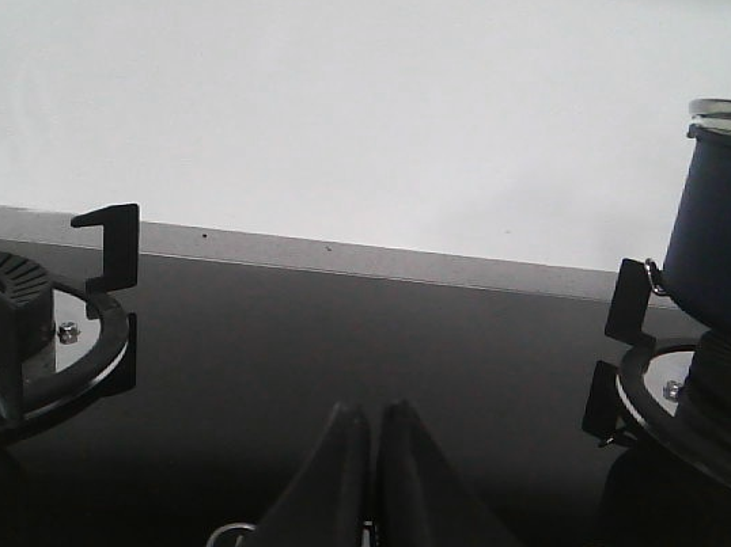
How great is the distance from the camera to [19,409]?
26.5 cm

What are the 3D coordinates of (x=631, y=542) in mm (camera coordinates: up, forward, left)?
(-102, 256, -101)

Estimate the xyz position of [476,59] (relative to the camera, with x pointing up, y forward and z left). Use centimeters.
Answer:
(17.2, 53.4, -8.9)

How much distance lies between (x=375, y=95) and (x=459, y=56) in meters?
0.074

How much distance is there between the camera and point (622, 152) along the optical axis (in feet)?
1.849

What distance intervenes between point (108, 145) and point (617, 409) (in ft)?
1.423

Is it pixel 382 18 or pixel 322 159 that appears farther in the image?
pixel 322 159

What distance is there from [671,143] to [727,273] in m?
0.313

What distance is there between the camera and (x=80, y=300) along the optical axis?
381 millimetres

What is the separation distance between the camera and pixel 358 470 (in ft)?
0.290

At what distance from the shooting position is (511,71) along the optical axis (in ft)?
1.765

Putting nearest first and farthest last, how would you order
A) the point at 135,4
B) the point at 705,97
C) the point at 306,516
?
the point at 306,516, the point at 135,4, the point at 705,97

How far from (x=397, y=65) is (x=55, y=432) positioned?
37.5cm

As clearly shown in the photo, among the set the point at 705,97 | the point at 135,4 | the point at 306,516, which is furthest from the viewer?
the point at 705,97

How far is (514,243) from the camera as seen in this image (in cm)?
59.1

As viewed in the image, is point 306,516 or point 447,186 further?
point 447,186

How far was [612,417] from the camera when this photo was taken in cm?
34.5

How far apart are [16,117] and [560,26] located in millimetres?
439

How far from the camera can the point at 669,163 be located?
0.568 metres

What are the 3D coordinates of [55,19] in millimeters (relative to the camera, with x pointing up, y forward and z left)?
(194, 516, 236)

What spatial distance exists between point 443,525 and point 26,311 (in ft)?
0.924

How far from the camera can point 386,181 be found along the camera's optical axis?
0.569 metres

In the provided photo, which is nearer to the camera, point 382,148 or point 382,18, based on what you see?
point 382,18
